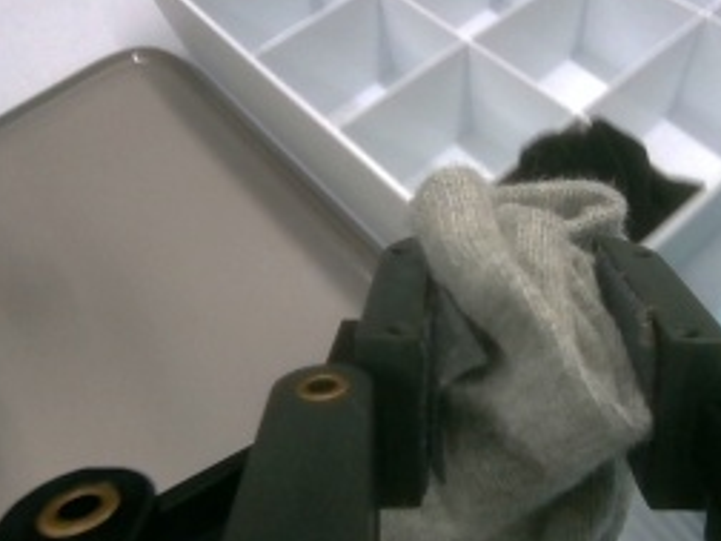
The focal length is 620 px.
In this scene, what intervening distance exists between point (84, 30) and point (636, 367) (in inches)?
16.19

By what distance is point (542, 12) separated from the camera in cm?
27.0

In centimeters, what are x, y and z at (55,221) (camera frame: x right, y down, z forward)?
(-14.4, -2.4, 32.2)

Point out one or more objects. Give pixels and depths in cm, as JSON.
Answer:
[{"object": "dark sock", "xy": [596, 164], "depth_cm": 20.1}, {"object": "grey sock", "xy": [525, 373], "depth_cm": 8.0}]

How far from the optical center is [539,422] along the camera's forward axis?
0.257 ft

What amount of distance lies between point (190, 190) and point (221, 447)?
0.129 meters

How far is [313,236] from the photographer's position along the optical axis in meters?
0.286

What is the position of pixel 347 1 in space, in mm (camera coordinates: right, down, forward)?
(-5, -123, 281)

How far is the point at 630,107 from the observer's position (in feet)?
0.809

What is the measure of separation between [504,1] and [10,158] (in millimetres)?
277

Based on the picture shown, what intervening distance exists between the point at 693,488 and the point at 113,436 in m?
0.233

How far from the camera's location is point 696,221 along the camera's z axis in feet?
0.587

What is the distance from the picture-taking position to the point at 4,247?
12.58 inches

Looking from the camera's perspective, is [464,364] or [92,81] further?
[92,81]

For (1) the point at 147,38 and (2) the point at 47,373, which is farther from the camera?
(1) the point at 147,38

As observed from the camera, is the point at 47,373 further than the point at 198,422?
Yes

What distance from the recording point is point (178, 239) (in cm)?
30.1

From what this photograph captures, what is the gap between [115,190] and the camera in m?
0.324
